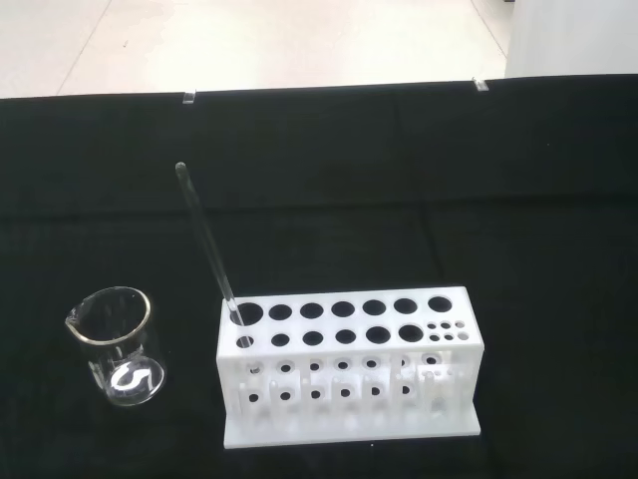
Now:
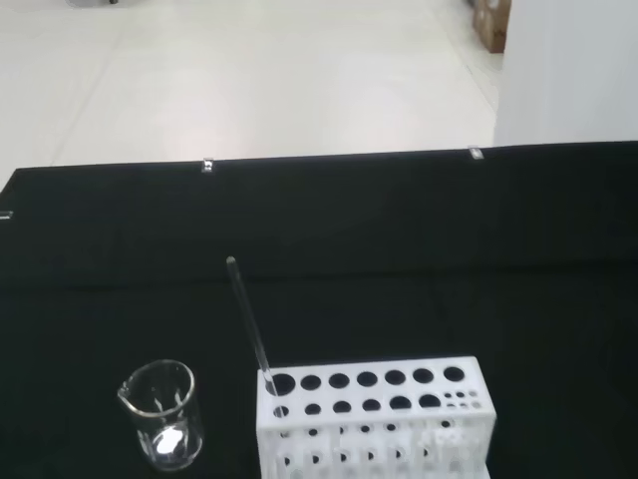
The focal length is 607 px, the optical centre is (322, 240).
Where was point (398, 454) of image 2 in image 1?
[375, 391]
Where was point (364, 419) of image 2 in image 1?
[336, 350]
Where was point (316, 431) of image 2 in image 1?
[289, 367]
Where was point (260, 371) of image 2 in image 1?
[224, 300]
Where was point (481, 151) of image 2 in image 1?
[487, 82]
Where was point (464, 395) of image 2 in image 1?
[449, 326]
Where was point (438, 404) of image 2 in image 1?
[420, 335]
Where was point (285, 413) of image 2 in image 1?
[249, 344]
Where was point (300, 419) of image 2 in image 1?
[265, 350]
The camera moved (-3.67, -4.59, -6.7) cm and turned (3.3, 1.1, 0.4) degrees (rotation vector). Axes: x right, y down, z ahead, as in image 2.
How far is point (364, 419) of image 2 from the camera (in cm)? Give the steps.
In image 1: (336, 350)
Lens distortion: small
Without the rotation = (336, 350) rotated by (-3.3, -1.1, -0.4) degrees = (325, 386)
Shift in x = 325 - 364 = -39 px
Pixels from centre = 325 - 322 = 3 px
Depth = (focal length * move right - pixels from centre * move ahead) / shift = (607 * (-3.67) - 3 * (-6.7)) / (-39) = (-2227.69 - (-20.1)) / (-39) = -2207.59 / (-39) = 56.6 cm
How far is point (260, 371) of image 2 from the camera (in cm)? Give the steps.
In image 1: (224, 300)
Lens distortion: small
Without the rotation = (224, 300) rotated by (-3.3, -1.1, -0.4) degrees = (212, 337)
Shift in x = 212 - 260 = -48 px
Pixels from centre = 212 - 322 = -110 px
Depth = (focal length * move right - pixels from centre * move ahead) / shift = (607 * (-3.67) - (-110) * (-6.7)) / (-48) = (-2227.69 - 737) / (-48) = -2964.69 / (-48) = 61.8 cm
